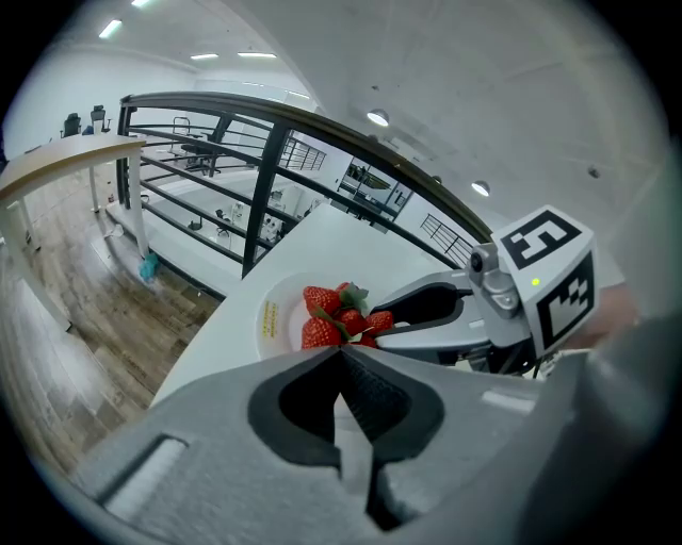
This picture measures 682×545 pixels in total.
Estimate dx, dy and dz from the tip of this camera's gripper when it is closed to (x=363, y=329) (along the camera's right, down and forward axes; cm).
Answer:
(1.8, 0.5, 3.7)

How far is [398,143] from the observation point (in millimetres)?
5057

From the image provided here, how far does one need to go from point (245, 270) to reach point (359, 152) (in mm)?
814

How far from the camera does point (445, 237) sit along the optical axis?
5.850m

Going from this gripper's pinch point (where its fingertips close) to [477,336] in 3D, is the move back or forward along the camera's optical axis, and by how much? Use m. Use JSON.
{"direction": "back", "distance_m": 0.020}

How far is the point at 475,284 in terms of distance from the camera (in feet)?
0.398

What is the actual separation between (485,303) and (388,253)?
319 millimetres

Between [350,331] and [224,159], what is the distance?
329.0cm

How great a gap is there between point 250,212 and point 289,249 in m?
0.578

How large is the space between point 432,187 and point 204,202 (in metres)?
2.374

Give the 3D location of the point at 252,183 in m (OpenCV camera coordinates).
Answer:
(-1.544, -1.559, 2.536)

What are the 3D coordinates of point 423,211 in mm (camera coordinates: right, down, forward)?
(4493, -2994, 7491)

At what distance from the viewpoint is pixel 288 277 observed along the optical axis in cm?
18.3

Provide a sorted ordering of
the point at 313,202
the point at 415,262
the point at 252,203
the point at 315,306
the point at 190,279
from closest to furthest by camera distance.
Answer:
the point at 315,306 → the point at 415,262 → the point at 252,203 → the point at 190,279 → the point at 313,202

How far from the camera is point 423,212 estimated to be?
24.633 feet

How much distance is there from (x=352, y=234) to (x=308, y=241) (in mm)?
148

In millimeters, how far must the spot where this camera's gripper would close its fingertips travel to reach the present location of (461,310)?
98

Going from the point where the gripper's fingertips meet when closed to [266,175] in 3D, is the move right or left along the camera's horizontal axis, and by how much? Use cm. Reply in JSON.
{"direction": "left", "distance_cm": 28.7}

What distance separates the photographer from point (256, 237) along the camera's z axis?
724 mm

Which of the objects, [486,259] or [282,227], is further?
[282,227]

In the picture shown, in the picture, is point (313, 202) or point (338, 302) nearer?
point (338, 302)

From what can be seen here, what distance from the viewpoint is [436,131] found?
3.666m

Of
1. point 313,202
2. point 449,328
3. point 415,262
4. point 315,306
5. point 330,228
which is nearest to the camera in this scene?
point 449,328

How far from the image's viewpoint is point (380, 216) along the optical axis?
607mm

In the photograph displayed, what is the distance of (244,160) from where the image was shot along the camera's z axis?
535 mm

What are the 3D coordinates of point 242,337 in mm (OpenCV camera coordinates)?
(-81, 60, 120)

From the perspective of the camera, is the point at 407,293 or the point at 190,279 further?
the point at 190,279
